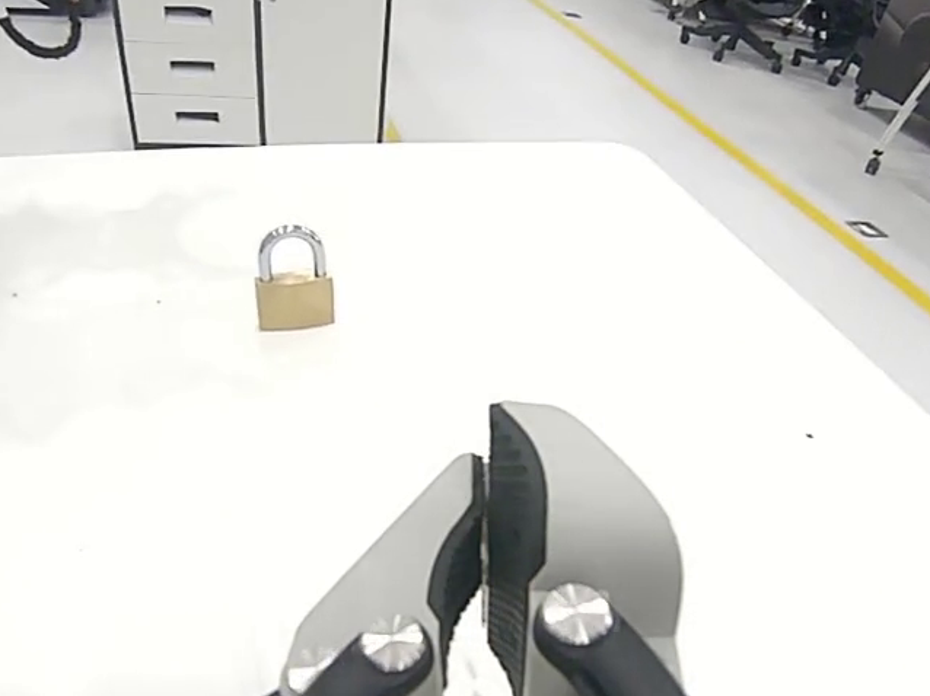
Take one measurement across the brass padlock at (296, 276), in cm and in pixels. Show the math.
Real size: about 4.0 cm
Opposite edges: (255, 281), (326, 273)
Apparent size = sqrt((326 - 255)^2 + (281 - 273)^2) = 71 px
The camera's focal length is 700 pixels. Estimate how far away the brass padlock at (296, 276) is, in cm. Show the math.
Depth = focal length * real size / apparent size = 700 * 4.0 / 71 = 39.4 cm
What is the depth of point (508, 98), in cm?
286.5
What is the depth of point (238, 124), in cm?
186.9
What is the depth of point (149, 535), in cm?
30.2
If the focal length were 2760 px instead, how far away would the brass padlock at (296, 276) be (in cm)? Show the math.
Depth = focal length * real size / apparent size = 2760 * 4.0 / 71 = 155.5 cm
